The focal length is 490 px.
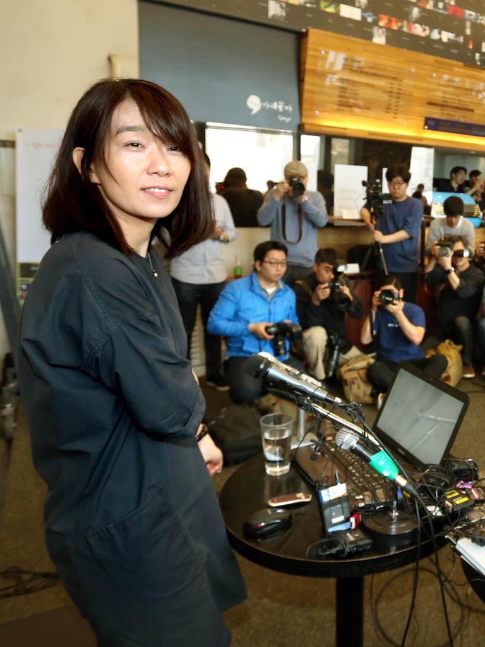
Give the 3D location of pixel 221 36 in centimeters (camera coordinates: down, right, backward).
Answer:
(-211, -16, -358)

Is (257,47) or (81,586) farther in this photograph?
(257,47)

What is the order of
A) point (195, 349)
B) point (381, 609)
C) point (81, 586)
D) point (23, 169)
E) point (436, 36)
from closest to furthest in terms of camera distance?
point (81, 586)
point (381, 609)
point (23, 169)
point (195, 349)
point (436, 36)

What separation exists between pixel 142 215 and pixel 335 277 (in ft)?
7.61

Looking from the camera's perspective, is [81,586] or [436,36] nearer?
[81,586]

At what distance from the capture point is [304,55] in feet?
12.7

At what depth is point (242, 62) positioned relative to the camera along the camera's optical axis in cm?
370

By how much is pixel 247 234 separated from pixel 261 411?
5.42ft

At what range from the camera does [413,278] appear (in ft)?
13.1

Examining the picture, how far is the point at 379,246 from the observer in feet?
12.1

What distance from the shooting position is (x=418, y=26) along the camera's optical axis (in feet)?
14.6

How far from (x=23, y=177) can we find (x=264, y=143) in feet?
5.98

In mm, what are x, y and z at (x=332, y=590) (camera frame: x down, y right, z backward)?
(896, 302, -1634)

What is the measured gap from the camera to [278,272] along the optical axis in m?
2.72

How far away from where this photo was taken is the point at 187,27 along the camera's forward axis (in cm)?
343

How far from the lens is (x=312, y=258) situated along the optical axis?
139 inches

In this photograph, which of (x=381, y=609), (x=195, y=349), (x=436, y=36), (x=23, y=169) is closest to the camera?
(x=381, y=609)

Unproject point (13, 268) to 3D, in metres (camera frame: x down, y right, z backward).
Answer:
(-0.37, -1.54, -3.27)

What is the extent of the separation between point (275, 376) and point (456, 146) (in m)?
4.92

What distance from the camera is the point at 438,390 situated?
1.26 metres

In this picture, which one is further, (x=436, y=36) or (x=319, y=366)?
(x=436, y=36)

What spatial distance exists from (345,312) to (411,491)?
7.74 ft

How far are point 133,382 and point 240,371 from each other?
2.00m
